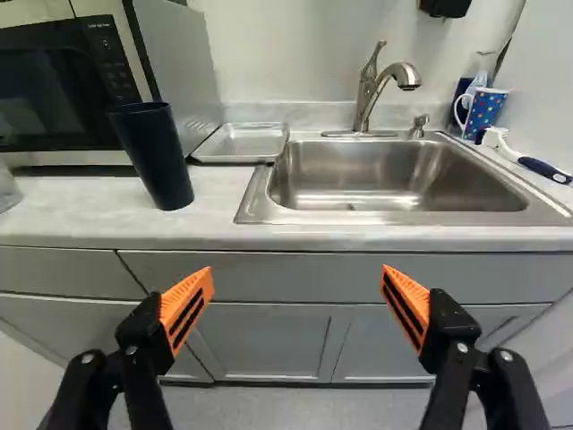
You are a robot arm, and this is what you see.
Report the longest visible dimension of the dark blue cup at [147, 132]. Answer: About 0.182 meters.
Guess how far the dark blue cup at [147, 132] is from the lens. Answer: Its depth is about 0.311 meters.
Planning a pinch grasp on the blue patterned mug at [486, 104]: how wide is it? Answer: Close to 0.134 meters.
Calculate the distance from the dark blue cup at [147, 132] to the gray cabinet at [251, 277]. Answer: Straight line: 0.294 meters.
